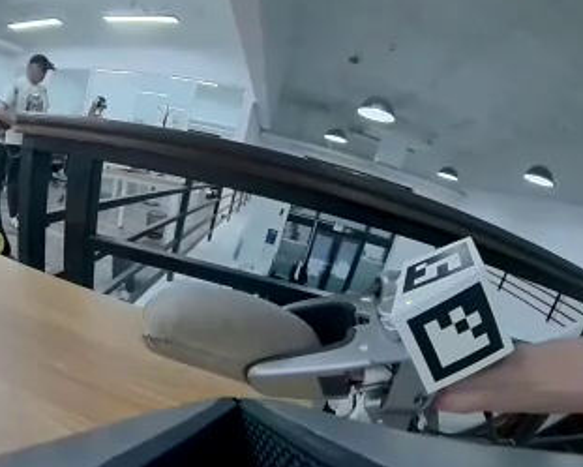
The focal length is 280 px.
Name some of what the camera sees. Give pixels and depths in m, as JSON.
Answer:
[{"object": "case", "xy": [222, 325], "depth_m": 0.203}]

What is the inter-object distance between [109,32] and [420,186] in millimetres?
7957

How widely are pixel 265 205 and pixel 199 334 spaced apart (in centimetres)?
685.8

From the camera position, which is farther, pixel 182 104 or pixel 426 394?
pixel 182 104

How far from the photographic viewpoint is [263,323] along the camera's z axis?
21.6 cm

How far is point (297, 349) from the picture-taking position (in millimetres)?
219

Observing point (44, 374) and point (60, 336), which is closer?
point (44, 374)

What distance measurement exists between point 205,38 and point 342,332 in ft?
18.065

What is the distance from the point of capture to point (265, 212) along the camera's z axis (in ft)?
22.830

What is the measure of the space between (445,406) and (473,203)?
29.191ft

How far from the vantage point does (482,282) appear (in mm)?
156

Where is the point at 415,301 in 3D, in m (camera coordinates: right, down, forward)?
(0.077, 0.040, 0.167)

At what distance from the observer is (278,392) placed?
19.4cm

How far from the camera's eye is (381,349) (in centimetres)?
18.7

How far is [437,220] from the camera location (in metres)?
0.508

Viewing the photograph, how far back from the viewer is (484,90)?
4339 mm

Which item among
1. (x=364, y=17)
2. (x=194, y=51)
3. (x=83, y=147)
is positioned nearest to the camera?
(x=83, y=147)

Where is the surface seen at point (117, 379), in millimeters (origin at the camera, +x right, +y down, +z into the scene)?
(-178, 152, 234)
